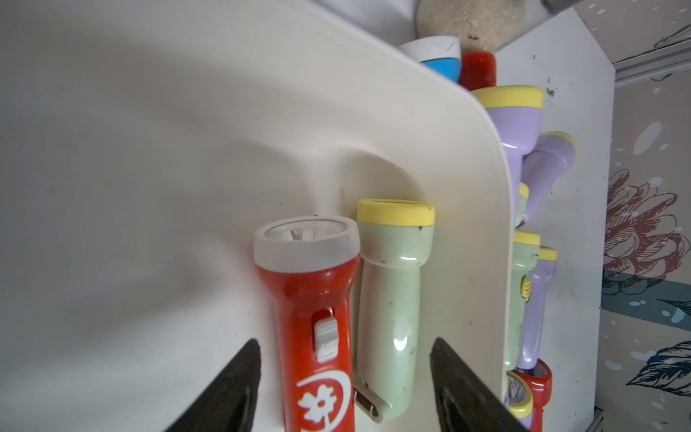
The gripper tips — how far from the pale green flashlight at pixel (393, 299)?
5.1 centimeters in a straight line.
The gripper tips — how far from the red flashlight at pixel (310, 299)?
2.2 centimeters in a straight line.
